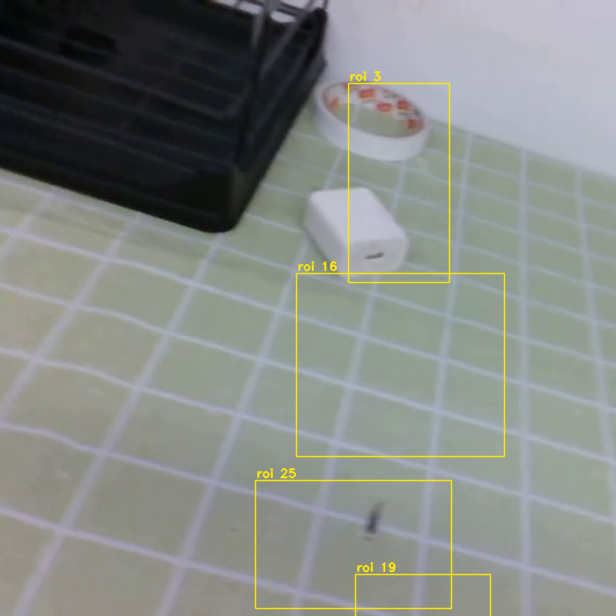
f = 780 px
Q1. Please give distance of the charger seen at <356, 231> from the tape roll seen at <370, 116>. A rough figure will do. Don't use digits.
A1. twenty-one centimetres

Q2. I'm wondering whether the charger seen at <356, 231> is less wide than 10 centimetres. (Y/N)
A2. Y

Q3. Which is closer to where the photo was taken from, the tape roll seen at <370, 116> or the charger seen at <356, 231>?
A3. the charger

